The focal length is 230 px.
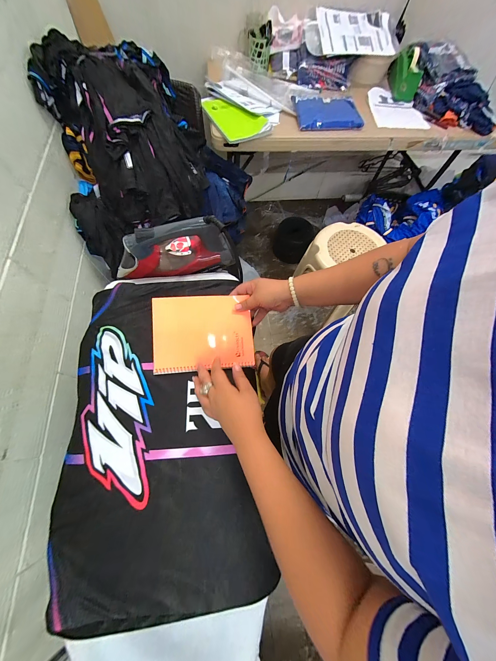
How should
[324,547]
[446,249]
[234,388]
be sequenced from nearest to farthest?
[446,249], [324,547], [234,388]

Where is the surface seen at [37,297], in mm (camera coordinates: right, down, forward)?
(-514, -80, 558)

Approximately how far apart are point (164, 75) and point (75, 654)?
4.432 ft

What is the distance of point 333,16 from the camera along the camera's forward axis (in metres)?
0.891

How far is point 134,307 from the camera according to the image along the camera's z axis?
1.636ft

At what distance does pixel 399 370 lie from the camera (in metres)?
0.163

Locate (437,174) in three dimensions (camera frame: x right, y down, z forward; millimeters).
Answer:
(936, -775, 1129)

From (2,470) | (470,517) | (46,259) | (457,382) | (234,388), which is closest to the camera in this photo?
(470,517)

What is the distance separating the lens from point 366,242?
945mm

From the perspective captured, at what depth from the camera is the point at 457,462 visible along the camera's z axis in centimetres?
11.9

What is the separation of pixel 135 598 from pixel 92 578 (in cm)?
6.7

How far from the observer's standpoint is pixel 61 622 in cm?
30.9

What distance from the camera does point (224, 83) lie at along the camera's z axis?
896mm

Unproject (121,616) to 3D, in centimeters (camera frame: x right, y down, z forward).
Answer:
(-17.7, 40.2, 32.0)

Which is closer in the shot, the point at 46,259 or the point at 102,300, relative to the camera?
the point at 102,300

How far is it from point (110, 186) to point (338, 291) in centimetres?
72.2

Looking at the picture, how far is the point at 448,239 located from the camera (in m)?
0.182

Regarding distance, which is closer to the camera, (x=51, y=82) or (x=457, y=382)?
(x=457, y=382)

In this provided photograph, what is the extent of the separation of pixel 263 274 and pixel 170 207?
0.831 meters

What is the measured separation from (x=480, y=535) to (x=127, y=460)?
1.461 feet

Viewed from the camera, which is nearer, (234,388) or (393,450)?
(393,450)

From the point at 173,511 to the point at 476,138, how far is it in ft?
5.123

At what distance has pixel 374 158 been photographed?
143.8 centimetres
